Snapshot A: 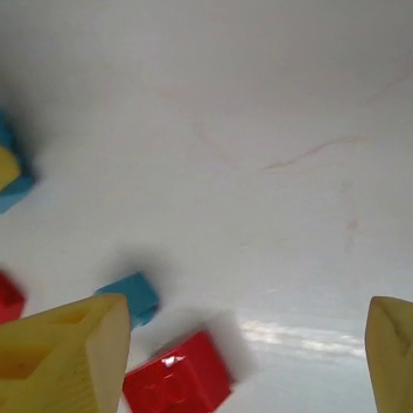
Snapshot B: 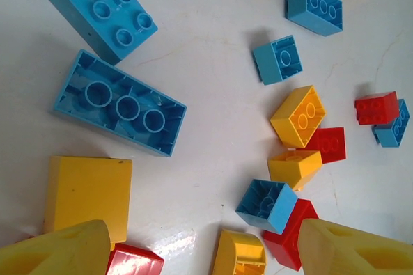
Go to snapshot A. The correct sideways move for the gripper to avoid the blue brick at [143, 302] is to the right.
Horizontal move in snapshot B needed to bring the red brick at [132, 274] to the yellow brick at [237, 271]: right.
